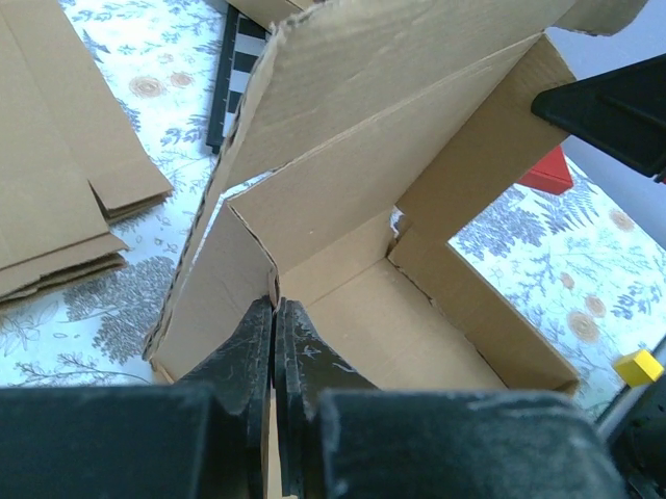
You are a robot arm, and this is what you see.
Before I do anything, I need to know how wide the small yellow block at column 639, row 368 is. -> 3.5 cm.
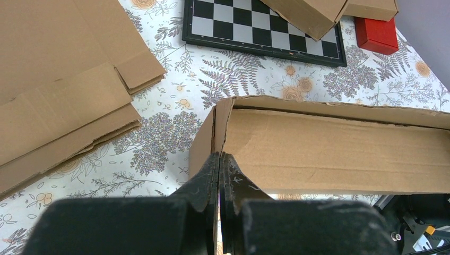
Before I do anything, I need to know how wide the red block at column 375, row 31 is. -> 8.9 cm.
